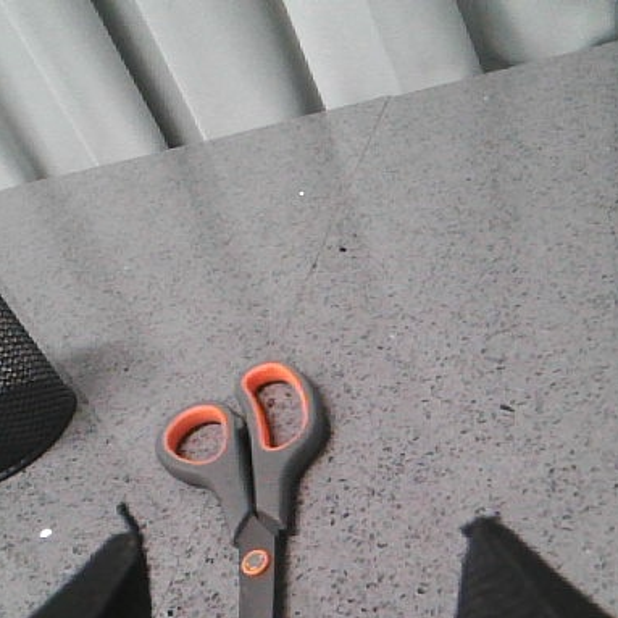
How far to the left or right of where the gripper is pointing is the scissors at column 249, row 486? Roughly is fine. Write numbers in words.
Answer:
left two centimetres
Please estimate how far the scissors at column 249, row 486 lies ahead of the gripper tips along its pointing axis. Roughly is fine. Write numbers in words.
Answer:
nineteen centimetres
